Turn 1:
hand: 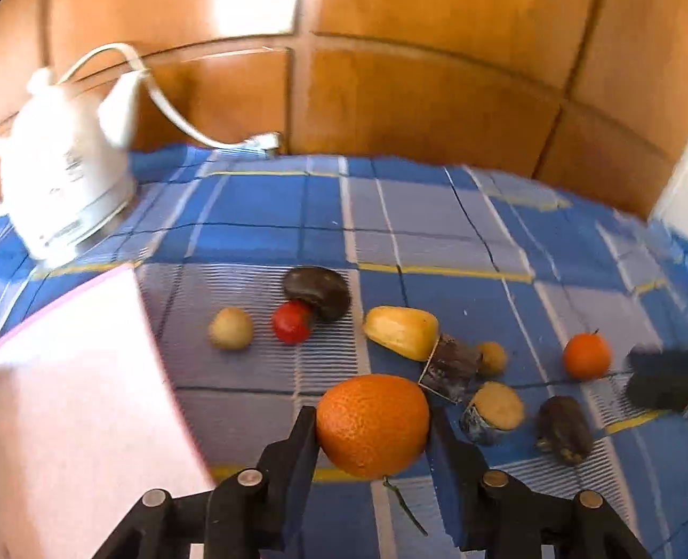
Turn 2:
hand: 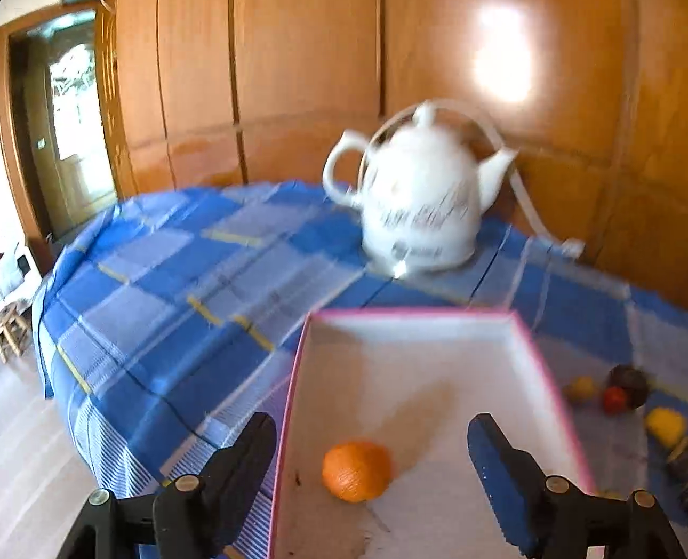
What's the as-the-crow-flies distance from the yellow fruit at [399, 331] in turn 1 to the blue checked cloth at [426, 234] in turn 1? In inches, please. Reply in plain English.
Best guess: 5.6 inches.
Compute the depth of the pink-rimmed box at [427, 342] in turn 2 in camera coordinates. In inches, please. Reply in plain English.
Roughly 11.2 inches.
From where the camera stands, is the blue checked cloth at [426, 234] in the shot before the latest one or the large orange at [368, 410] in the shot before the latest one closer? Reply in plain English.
That's the large orange.
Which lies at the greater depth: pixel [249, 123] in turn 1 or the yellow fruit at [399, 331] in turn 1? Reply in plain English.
Pixel [249, 123] in turn 1 is farther.
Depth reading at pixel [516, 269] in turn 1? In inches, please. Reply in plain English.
Around 11.1 inches.
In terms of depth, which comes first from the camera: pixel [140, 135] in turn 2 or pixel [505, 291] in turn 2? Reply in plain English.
Pixel [505, 291] in turn 2 is the nearer one.
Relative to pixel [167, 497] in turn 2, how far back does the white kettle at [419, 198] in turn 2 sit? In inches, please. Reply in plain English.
The white kettle at [419, 198] in turn 2 is 11.2 inches farther back.
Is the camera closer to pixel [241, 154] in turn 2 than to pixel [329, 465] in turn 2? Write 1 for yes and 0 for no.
0
